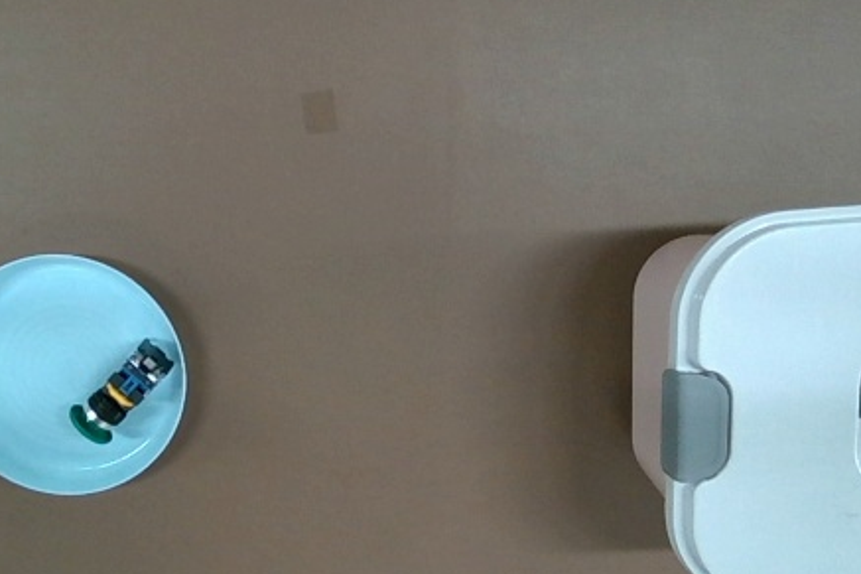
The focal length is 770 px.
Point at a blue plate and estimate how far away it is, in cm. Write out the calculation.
Location: (40, 332)
Endpoints: (63, 255), (63, 494)
Size in the image = 494 - 255 = 239 px
Real size ≈ 18.4 cm
Depth = focal length × real size / size in the image = 770 × 18.4 / 239 = 59.3 cm
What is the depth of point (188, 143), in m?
0.560
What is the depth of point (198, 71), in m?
0.552
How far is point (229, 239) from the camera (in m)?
0.572
